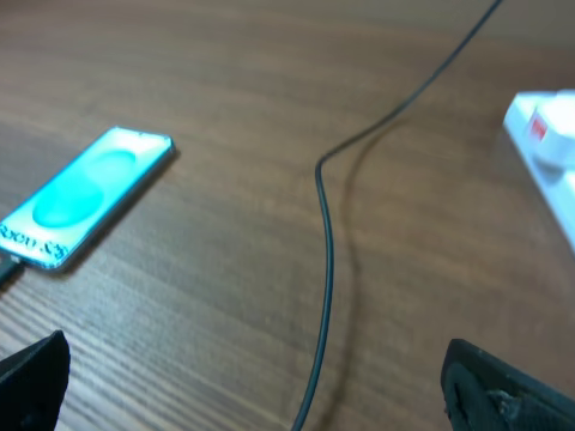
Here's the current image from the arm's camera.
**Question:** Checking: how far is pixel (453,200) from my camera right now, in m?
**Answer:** Around 0.286 m.

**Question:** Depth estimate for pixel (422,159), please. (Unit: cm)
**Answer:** 31.9 cm or so.

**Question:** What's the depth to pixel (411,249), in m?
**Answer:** About 0.252 m.

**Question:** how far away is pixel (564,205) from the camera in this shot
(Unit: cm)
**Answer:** Approximately 26.6 cm.

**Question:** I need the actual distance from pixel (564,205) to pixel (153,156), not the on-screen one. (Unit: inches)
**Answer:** 11.5 in or so.

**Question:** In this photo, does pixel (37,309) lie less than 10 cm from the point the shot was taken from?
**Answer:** No

